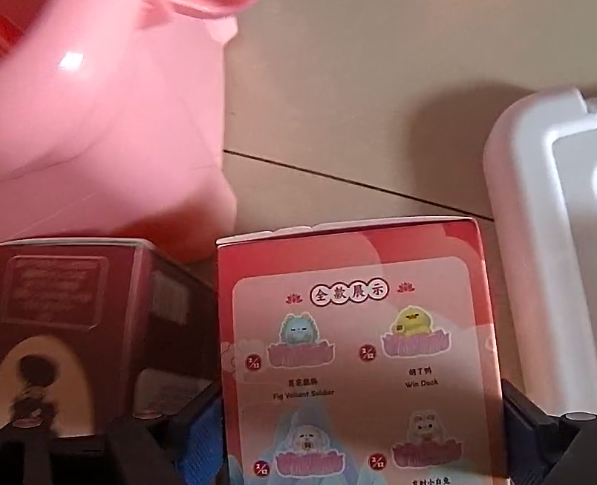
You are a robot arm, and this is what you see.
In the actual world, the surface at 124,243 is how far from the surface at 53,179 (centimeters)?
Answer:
3.5
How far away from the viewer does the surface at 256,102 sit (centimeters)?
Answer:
26.5
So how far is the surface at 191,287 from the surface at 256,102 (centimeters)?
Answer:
11.1
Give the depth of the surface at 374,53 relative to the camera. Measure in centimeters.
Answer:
26.1
